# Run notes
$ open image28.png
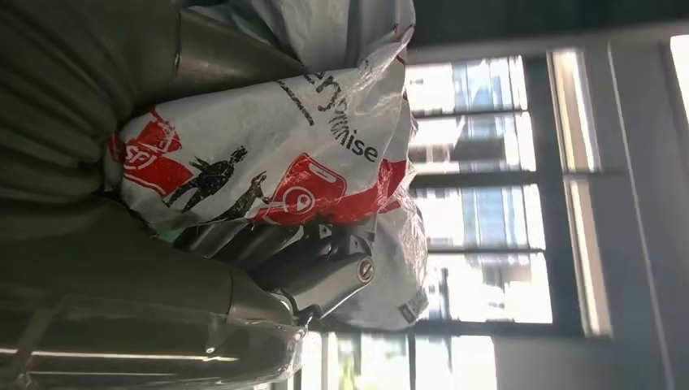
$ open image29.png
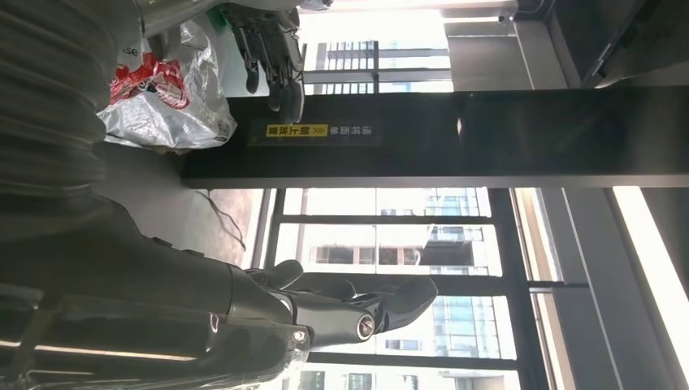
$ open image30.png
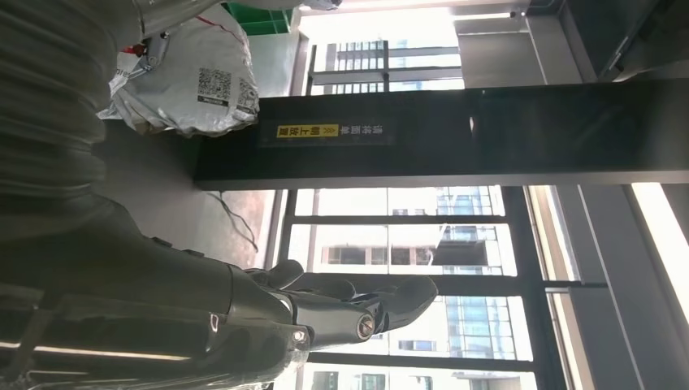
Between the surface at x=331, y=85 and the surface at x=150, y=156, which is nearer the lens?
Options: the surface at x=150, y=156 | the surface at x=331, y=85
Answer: the surface at x=150, y=156
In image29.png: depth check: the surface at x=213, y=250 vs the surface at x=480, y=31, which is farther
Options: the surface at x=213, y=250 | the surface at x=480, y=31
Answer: the surface at x=480, y=31
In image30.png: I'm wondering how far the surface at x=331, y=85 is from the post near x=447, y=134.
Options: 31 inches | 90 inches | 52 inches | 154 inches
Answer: 154 inches
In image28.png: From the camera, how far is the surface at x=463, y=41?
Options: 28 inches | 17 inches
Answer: 17 inches
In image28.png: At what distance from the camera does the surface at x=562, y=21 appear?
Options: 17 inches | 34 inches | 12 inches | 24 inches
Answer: 17 inches
